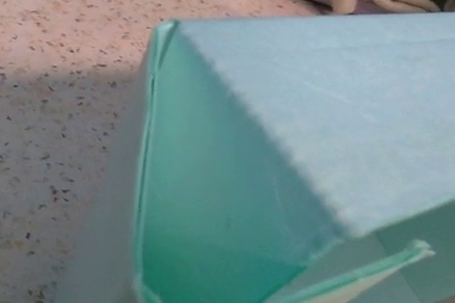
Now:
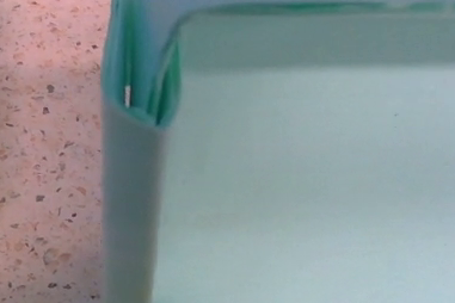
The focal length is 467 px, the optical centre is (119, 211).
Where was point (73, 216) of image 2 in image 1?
out of view
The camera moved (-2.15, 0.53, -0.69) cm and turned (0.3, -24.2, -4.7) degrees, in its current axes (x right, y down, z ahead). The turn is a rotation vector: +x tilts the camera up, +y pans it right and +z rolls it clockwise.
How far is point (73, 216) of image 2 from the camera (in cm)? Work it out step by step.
In image 1: out of view, so can't triangulate
Depth ~ 16.1 cm
